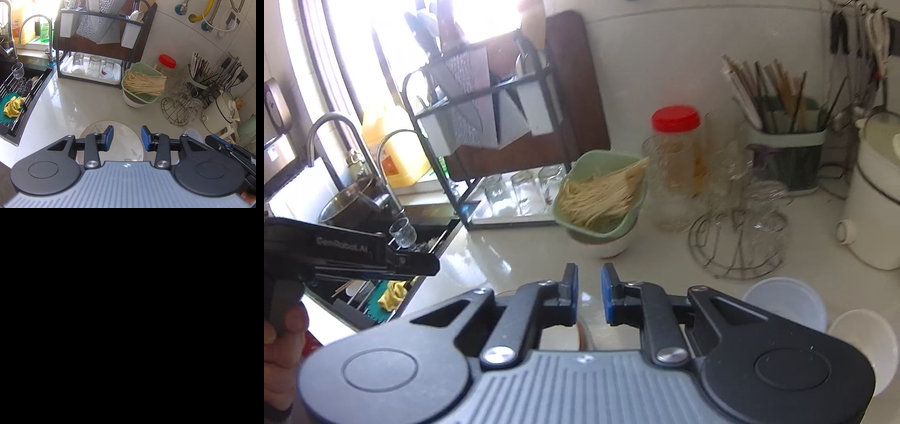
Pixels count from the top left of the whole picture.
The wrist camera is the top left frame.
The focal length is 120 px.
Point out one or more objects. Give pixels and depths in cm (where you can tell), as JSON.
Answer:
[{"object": "sink", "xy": [21, 89]}, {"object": "black dish rack", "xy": [102, 48], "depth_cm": 45.4}, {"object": "white bowl", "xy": [136, 102], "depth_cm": 41.6}, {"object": "counter", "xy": [67, 102], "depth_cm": 40.1}]

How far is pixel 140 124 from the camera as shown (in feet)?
1.459

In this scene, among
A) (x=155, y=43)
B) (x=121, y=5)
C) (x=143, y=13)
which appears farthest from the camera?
(x=155, y=43)

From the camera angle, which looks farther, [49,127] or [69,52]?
[69,52]

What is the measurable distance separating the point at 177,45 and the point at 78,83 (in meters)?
0.499

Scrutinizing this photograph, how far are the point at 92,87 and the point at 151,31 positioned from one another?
0.363 metres

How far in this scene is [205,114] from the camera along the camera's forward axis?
573mm

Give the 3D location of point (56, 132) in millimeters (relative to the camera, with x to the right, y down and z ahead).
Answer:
(-227, 101, 319)

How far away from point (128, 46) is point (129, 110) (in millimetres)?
240

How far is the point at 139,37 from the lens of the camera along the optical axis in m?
0.359

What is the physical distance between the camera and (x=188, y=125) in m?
0.525

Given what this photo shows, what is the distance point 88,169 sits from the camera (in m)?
0.054

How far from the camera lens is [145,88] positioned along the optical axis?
408 millimetres

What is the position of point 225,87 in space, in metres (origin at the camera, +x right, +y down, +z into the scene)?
(0.603, -0.082, 0.557)

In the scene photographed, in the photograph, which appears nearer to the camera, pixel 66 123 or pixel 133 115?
pixel 66 123

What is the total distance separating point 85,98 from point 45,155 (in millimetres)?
399

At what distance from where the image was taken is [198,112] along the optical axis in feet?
2.026

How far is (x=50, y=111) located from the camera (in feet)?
1.168
